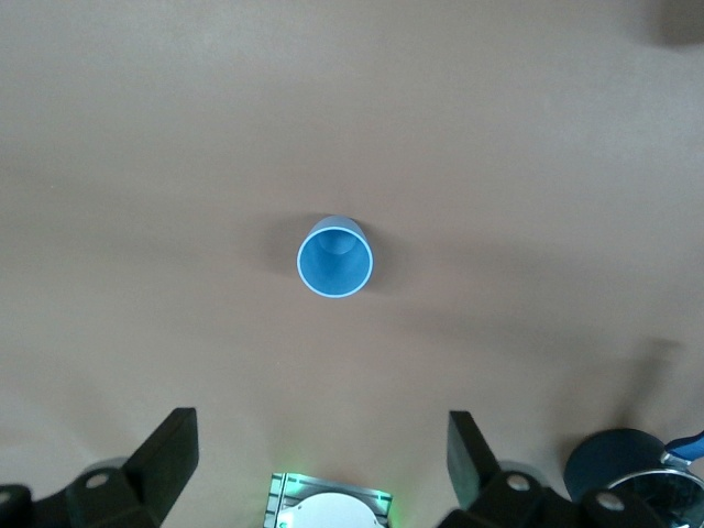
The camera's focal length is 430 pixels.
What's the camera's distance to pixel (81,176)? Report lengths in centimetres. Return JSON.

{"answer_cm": 54}

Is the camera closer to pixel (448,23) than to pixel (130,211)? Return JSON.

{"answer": true}

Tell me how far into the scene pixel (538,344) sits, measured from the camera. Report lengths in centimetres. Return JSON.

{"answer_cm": 58}

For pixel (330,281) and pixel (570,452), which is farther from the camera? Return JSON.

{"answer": "pixel (570,452)"}

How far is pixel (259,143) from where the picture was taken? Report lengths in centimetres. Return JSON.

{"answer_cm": 51}

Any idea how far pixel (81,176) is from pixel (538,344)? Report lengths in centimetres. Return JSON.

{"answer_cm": 64}

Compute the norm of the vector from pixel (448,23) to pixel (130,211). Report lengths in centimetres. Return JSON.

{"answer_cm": 45}

